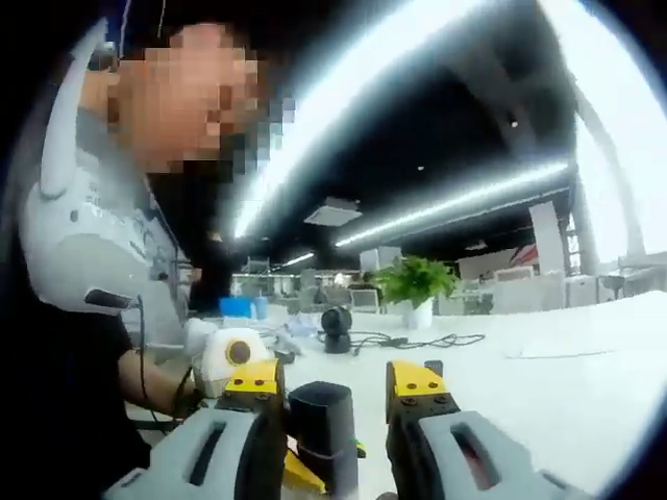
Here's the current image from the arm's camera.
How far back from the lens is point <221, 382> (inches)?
It's roughly 6.0 inches from the lens.
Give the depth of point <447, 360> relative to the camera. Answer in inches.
It's about 16.8 inches away.
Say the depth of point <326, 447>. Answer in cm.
About 7.4 centimeters.
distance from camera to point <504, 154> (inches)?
86.1 inches or so.
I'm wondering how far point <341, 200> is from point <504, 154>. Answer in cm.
Estimated: 276.4 centimeters.
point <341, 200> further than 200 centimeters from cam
yes
